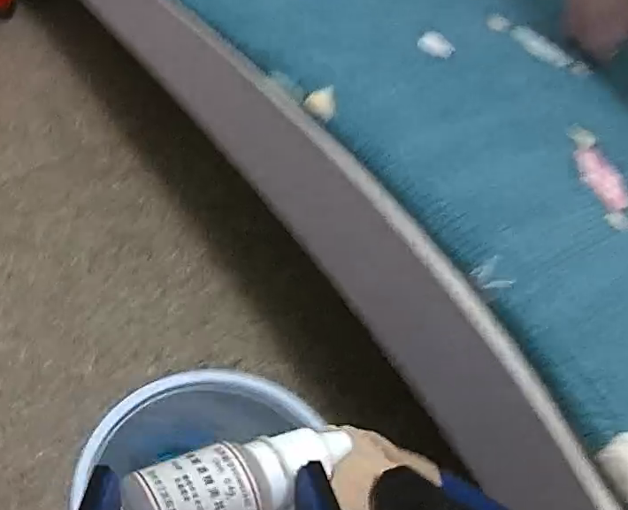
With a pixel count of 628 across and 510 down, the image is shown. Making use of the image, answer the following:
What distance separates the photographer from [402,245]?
477 mm

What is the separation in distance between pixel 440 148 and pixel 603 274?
19.6 cm

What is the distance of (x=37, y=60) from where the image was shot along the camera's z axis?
1.094 metres

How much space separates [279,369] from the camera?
805 millimetres

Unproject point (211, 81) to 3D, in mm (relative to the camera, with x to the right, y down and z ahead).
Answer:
(-113, -208, 616)

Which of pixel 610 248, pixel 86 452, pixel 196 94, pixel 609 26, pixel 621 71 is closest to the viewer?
pixel 86 452

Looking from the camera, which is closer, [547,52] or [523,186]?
[523,186]

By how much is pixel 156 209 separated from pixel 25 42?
0.646m

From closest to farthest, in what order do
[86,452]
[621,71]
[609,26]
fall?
[86,452] < [609,26] < [621,71]

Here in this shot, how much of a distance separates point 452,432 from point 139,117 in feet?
2.812

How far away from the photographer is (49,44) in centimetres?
113.8

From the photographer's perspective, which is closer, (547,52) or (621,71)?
(547,52)

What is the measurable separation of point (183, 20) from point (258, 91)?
6.23 inches

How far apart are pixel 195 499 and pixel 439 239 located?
0.382 meters

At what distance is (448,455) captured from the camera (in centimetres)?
80.1

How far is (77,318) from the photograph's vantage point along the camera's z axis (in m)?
0.758

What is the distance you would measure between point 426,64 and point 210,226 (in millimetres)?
480

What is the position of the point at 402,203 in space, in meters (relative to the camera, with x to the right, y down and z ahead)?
(0.078, -0.046, 0.476)

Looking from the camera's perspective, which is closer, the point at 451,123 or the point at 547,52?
the point at 451,123

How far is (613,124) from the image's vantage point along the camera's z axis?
702 millimetres

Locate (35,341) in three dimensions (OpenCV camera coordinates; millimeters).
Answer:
(-406, 120, 716)

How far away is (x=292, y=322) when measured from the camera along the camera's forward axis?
2.814 feet

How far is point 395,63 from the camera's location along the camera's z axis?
0.587 metres
